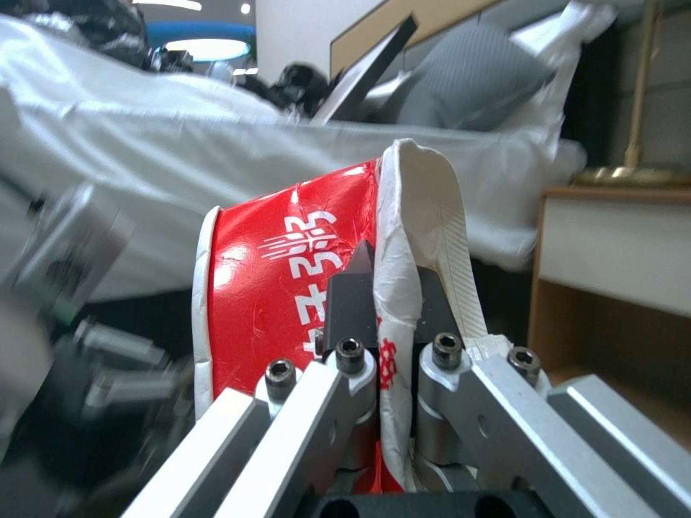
Prompt: What's the distance to point 625,356 from the camera position? Tell me briefly.
Response: From where the picture was taken, point 625,356 is about 955 mm away.

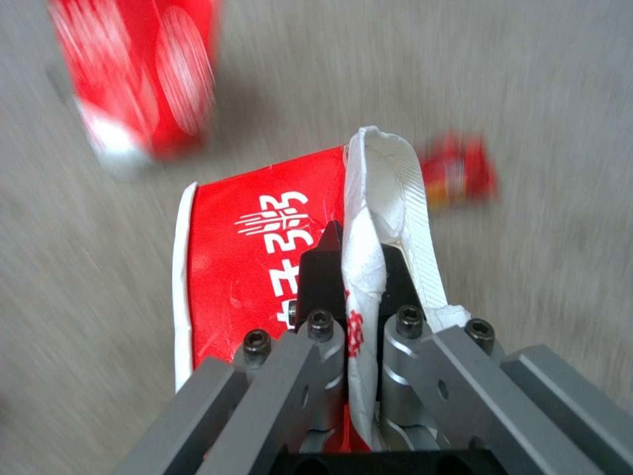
Prompt: What's the distance to point 610,121 from the camera position? Tell me briefly.
Response: From where the picture was taken, point 610,121 is about 323 mm away.

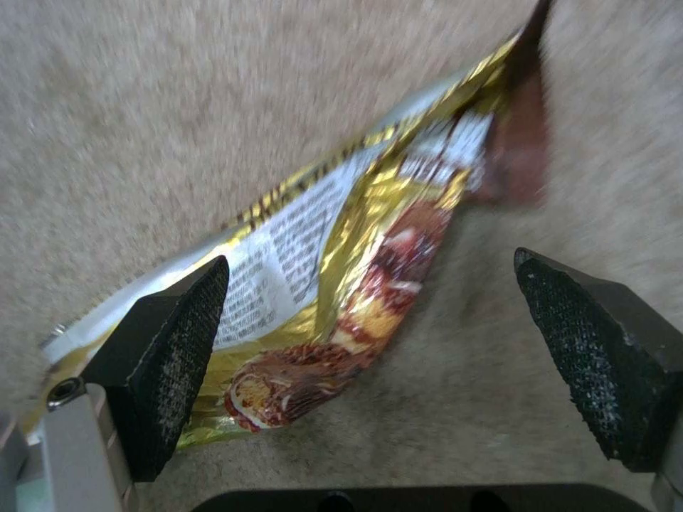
Prompt: What's the distance to the gold wrapper at 335,284 from the camera position? Tell me briefly.
Response: From where the picture was taken, the gold wrapper at 335,284 is about 154 mm away.

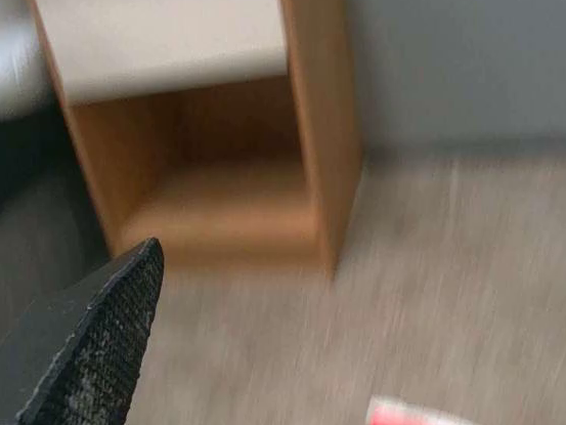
Prompt: What's the distance to point 395,0 from the camera position? Tell me briefly.
Response: From where the picture was taken, point 395,0 is about 877 mm away.

